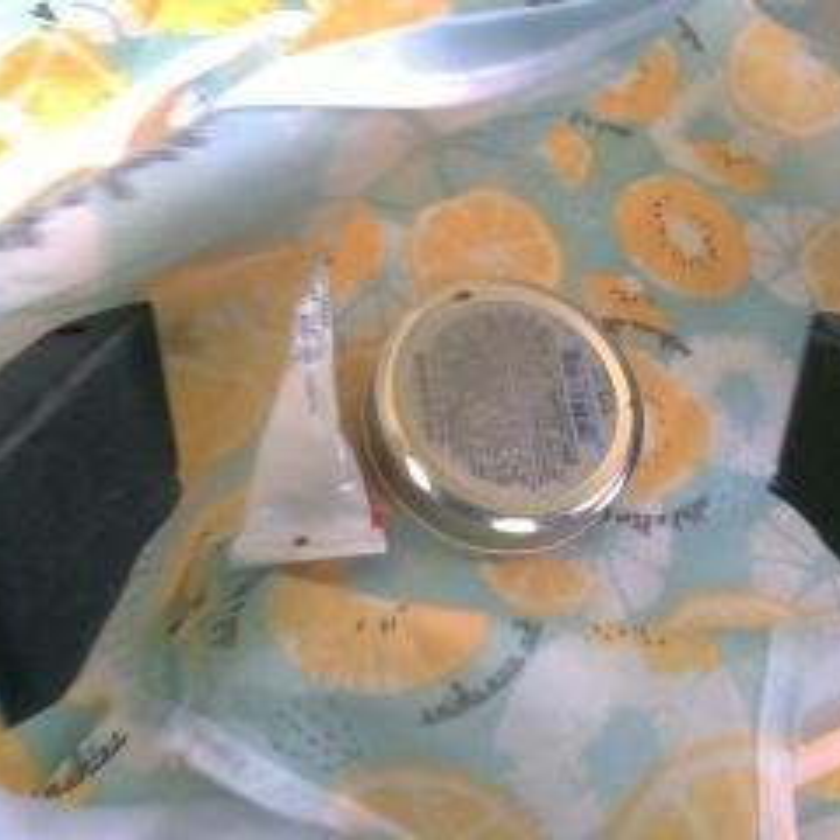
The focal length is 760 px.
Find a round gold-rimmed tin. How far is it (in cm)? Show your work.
Position in the image: (502, 418)
Edge pixels: (385, 340), (618, 495)
Span in the image = √((618 − 385)² + (495 − 340)²) = 280 px
Real span ≈ 6.8 cm
Depth = focal length × real span ÷ span in the image = 760 × 6.8 ÷ 280 = 18.5 cm
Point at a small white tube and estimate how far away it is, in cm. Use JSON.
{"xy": [302, 449], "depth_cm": 16.9}
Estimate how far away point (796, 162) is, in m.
0.272
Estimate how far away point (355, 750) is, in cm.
14.3
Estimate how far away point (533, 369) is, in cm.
19.2
